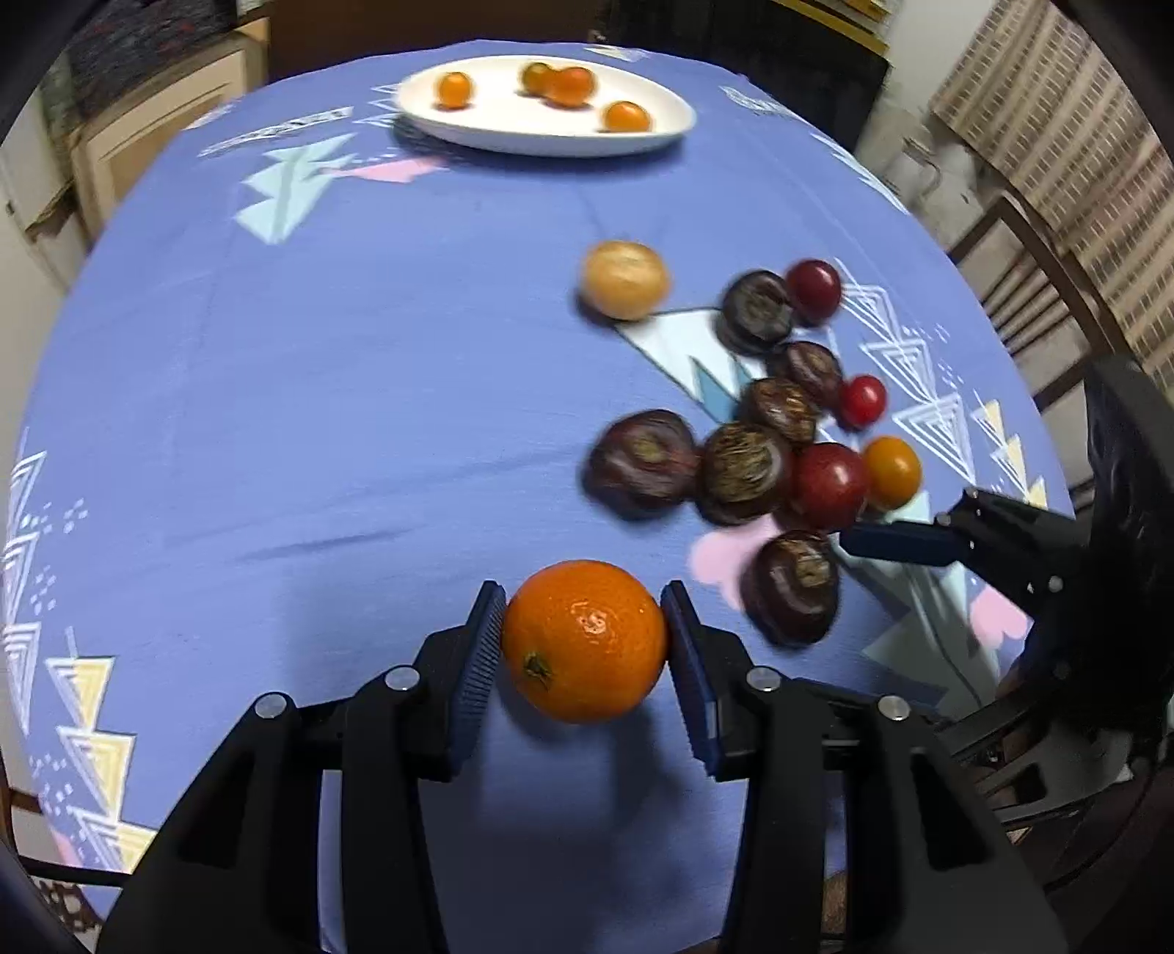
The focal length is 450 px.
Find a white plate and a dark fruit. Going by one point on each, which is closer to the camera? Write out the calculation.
White plate: pixel (503, 120), depth ~ 27.9 cm
Dark fruit: pixel (642, 465), depth ~ 15.9 cm
Compare the depths: 15.9 < 27.9
Answer: dark fruit
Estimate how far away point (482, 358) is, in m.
0.19
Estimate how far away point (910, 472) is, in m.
0.17
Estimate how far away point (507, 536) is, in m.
0.16
